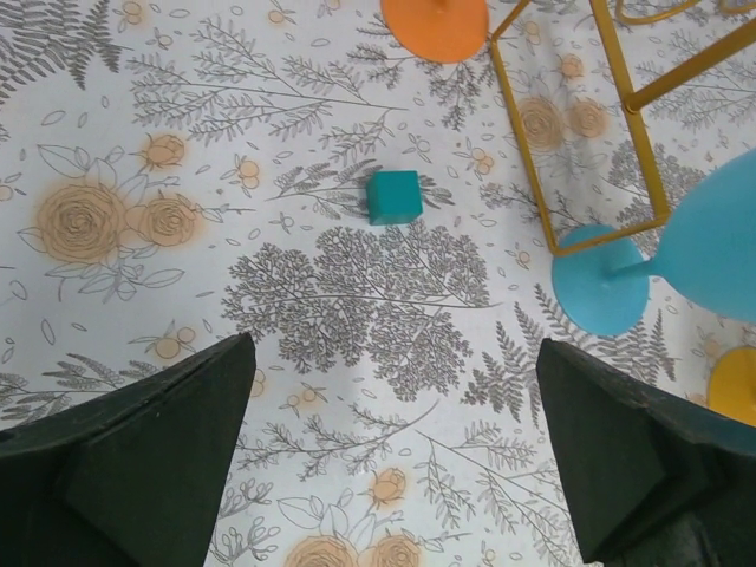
The fingertips would draw even with the teal cube at <391, 196> after a forward move of 13.8 cm.
